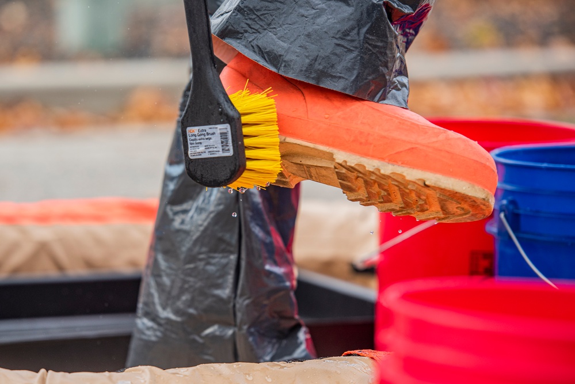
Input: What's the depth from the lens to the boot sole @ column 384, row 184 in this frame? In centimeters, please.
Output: 92.8 centimeters
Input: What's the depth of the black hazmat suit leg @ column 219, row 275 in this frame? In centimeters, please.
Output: 112.6 centimeters
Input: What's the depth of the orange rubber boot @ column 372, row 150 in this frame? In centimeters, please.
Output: 92.4 centimeters
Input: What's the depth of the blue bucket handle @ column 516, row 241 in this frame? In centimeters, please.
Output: 104.8 centimeters
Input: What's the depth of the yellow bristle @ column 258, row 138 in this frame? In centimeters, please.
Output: 92.2 centimeters
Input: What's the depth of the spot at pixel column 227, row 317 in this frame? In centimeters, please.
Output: 112.1 centimeters
